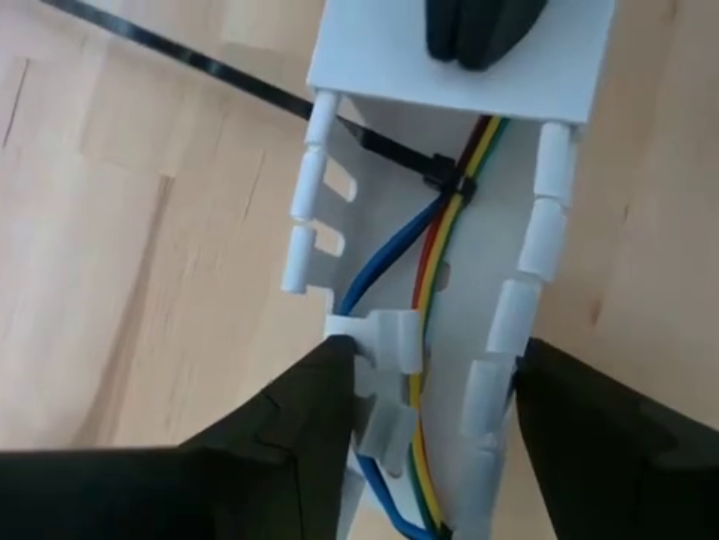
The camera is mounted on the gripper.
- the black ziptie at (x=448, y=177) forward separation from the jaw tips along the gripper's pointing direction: 1.2 cm
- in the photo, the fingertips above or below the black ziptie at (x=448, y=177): below
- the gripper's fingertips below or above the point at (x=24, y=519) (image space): above
